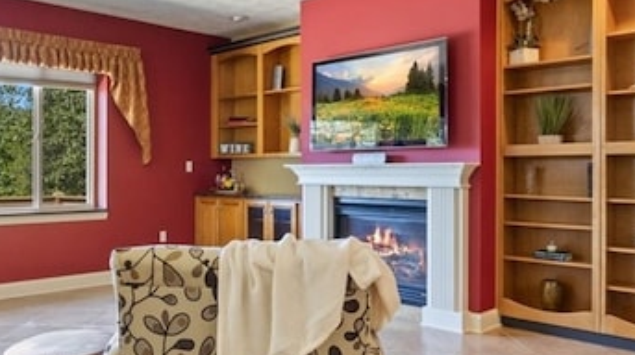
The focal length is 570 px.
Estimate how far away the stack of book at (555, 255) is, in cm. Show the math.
Edges: (534, 254), (572, 256)
True span ≈ 27.7 cm
Span in the image = √((572 - 534)² + (256 - 254)²) = 38 px
Depth = focal length · true span / span in the image = 570 · 27.7 / 38 = 415.5 cm
